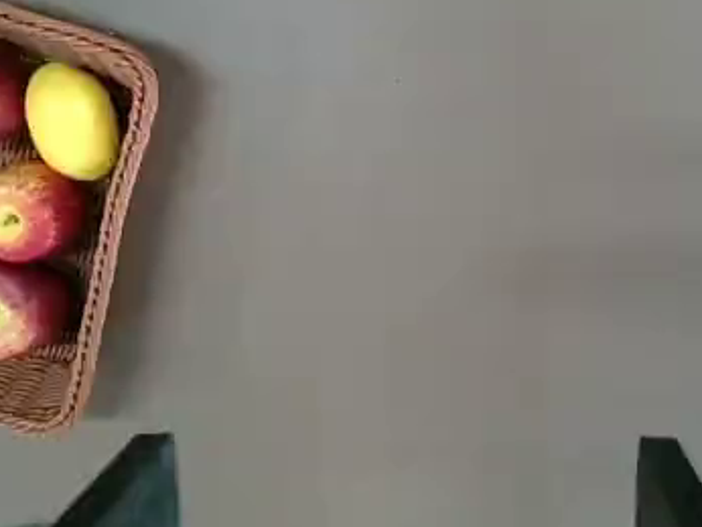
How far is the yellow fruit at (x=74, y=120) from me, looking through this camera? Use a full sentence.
The camera depth at the yellow fruit at (x=74, y=120) is 22.5 inches.

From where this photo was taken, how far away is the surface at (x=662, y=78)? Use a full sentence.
The z-distance from the camera to the surface at (x=662, y=78) is 22.0 inches.

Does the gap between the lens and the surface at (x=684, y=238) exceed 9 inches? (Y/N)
Y

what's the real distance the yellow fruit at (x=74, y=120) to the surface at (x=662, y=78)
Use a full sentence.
distance from the yellow fruit at (x=74, y=120) to the surface at (x=662, y=78) is roughly 16.8 inches

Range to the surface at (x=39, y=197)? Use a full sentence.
Looking through the camera, the surface at (x=39, y=197) is about 23.3 inches away.

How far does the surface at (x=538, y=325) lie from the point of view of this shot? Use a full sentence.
The z-distance from the camera to the surface at (x=538, y=325) is 24.2 inches.

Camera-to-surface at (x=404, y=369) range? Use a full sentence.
The surface at (x=404, y=369) appears at a camera distance of 25.2 inches.

